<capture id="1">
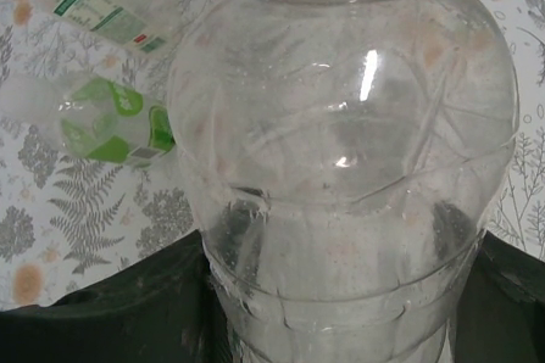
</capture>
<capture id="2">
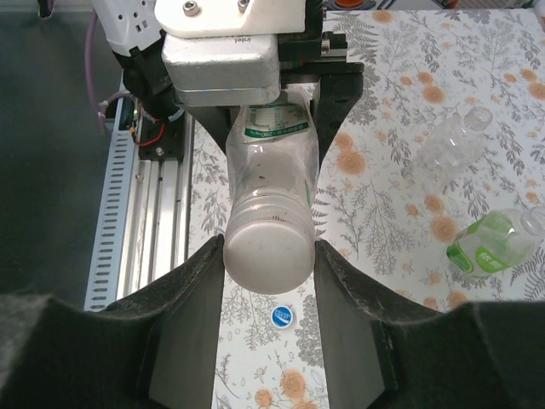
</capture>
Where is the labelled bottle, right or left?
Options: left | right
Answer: right
